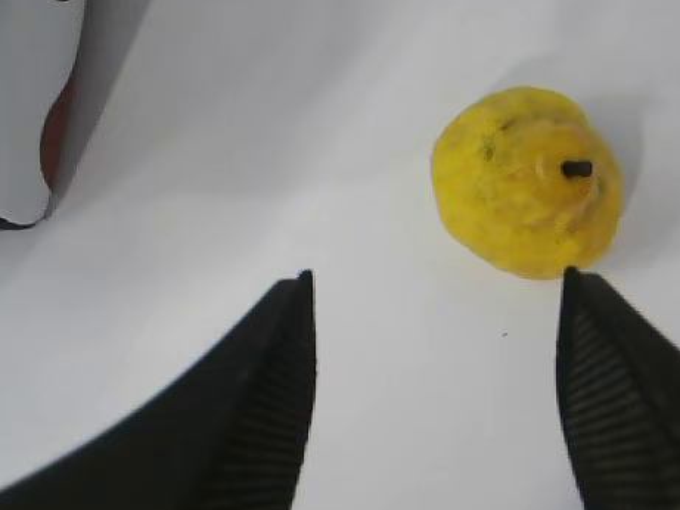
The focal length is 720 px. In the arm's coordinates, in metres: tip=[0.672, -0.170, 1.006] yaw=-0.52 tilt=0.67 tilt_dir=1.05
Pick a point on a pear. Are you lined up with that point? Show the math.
Pear: at (528, 183)
Going straight down, the gripper lands at: (425, 338)
Error right in the picture ≈ 0.036 m
Error up in the picture ≈ 0.053 m
Picture right, in the arm's axes = (cos(yaw), sin(yaw)) = (cos(-0.52), sin(-0.52)) = (0.868, -0.497)
Picture up, in the arm's axes = (-sin(yaw), cos(yaw)) = (0.497, 0.868)
Move = error right × picture right + error up × picture up = 0.036 × (0.868, -0.497) + 0.053 × (0.497, 0.868) = (0.058, 0.028) m
Target = tip + move = (0.672, -0.170) + (0.058, 0.028) = (0.730, -0.142) m
Distance to move = √(0.058² + 0.028²) = 0.064 m
Lined up (within 0.02 m)? 0.064 ≥ 0.02, so no
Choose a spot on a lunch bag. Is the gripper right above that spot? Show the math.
Lunch bag: at (16, 50)
Going straight down, the gripper lands at: (425, 338)
Error right in the picture ≈ -0.157 m
Error up in the picture ≈ 0.109 m
Picture right, in the arm's axes = (cos(yaw), sin(yaw)) = (cos(-0.52), sin(-0.52)) = (0.868, -0.497)
Picture up, in the arm's axes = (-sin(yaw), cos(yaw)) = (0.497, 0.868)
Move = error right × picture right + error up × picture up = -0.157 × (0.868, -0.497) + 0.109 × (0.497, 0.868) = (-0.082, 0.173) m
Target = tip + move = (0.672, -0.170) + (-0.082, 0.173) = (0.590, 0.003) m
Distance to move = √((-0.082)² + 0.173²) = 0.191 m
Lined up (within 0.02 m)? 0.191 ≥ 0.02, so no
